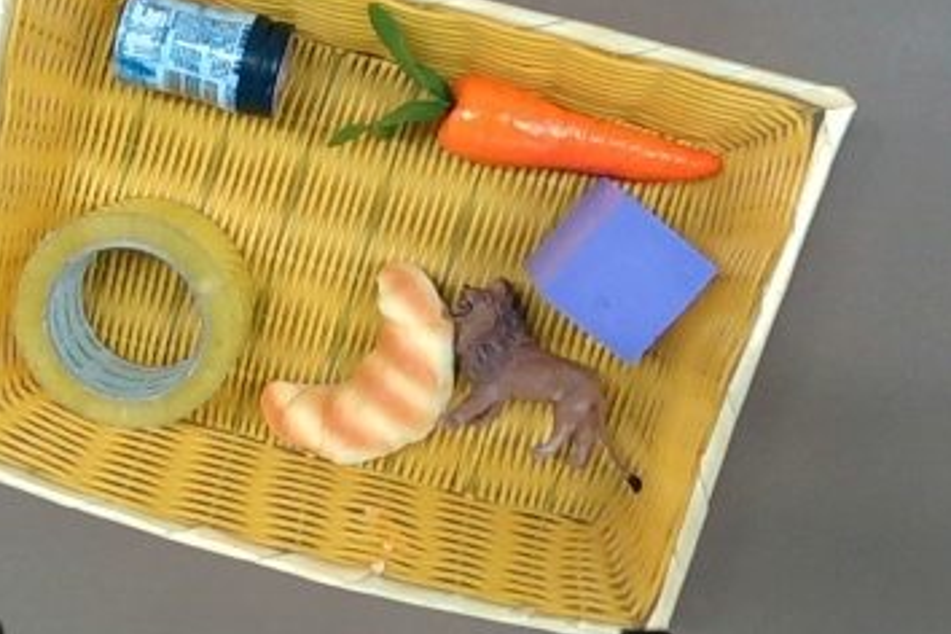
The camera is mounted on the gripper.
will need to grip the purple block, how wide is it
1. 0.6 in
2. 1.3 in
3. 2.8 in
3. 2.8 in
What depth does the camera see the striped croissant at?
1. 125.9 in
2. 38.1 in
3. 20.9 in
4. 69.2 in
3. 20.9 in
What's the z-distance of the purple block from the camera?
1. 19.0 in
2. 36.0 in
1. 19.0 in
